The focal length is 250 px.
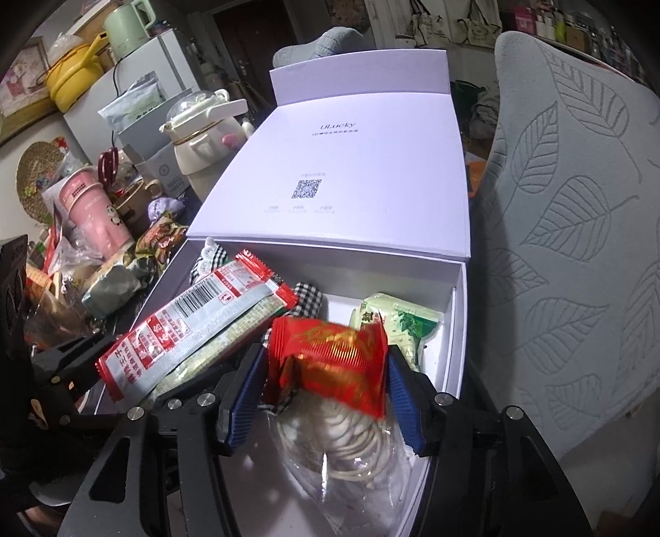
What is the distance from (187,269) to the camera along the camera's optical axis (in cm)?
20.7

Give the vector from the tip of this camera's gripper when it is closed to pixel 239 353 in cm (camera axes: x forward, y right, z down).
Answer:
(1.0, -5.2, 0.5)

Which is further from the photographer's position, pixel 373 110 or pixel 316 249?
pixel 373 110

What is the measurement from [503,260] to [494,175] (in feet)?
0.394

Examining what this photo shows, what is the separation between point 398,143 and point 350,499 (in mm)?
250

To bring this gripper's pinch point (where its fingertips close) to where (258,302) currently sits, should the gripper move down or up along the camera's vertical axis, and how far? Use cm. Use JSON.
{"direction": "up", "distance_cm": 2.4}

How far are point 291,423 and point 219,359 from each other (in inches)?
2.15

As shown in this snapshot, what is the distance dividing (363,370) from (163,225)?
315 mm

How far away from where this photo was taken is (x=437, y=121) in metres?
0.178

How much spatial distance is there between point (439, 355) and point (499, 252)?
0.242 m

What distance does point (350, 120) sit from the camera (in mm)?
209

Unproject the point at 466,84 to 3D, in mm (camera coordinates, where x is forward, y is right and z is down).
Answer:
(1145, 974, -1360)

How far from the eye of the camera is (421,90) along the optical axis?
0.691 ft

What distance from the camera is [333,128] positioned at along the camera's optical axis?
20.9 cm

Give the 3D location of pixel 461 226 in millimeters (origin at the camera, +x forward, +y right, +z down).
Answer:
(129, 78, -32)

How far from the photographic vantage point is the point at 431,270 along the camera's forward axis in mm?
135

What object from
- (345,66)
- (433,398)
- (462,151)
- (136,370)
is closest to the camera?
(433,398)

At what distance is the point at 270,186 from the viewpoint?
19.3cm

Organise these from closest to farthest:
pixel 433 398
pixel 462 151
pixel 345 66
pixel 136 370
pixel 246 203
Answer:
pixel 433 398 → pixel 136 370 → pixel 462 151 → pixel 246 203 → pixel 345 66

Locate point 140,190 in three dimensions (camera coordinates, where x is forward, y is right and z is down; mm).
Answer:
(345, -332, -164)

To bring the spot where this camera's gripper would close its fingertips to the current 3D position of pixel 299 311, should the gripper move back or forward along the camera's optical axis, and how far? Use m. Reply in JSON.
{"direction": "forward", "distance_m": 0.032}

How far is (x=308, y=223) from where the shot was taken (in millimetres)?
162

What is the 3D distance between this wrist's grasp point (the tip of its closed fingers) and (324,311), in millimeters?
61

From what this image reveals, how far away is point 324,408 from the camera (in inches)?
4.92

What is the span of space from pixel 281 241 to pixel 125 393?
0.140m

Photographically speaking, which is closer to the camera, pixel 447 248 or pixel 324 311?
pixel 447 248

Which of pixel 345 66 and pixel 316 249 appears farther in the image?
pixel 345 66
